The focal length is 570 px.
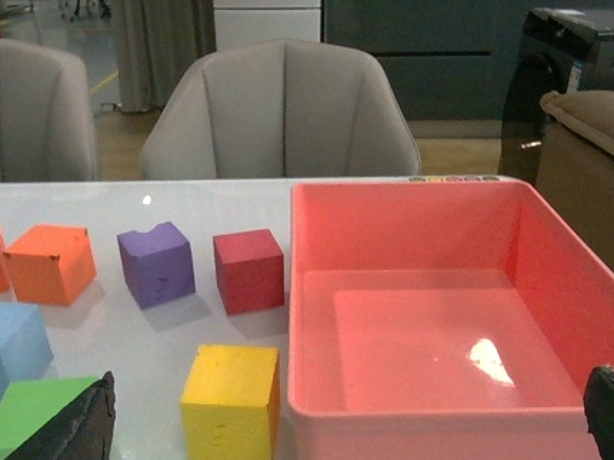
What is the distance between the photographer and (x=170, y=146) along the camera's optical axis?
3.154 ft

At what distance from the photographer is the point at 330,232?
0.61 metres

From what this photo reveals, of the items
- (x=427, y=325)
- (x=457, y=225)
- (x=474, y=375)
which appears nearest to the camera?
(x=474, y=375)

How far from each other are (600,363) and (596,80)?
1605mm

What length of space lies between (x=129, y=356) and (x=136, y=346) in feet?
0.05

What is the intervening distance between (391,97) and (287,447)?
2.443ft

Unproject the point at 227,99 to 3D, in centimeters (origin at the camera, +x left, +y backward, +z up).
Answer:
(14.4, -103.8, 23.6)

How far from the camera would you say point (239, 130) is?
105.1 cm

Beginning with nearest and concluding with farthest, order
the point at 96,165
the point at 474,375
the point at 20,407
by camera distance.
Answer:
the point at 20,407 < the point at 474,375 < the point at 96,165

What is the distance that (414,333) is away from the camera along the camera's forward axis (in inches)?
21.08

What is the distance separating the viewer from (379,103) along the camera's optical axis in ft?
3.32

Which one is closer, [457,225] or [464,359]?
[464,359]

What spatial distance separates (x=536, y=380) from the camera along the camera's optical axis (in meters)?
0.48

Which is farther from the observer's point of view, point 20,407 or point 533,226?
point 533,226

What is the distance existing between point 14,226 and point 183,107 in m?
0.37

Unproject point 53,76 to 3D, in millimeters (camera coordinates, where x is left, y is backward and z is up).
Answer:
(461, -1024, 279)

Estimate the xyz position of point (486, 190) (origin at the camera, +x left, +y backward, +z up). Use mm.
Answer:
(-184, -595, 40)

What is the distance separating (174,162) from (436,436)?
0.75 meters

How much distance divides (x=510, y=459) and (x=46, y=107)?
98.0 cm

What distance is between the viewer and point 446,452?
32.3cm

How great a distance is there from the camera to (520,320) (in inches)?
21.71

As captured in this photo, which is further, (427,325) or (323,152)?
(323,152)

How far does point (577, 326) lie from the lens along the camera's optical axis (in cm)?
47.7
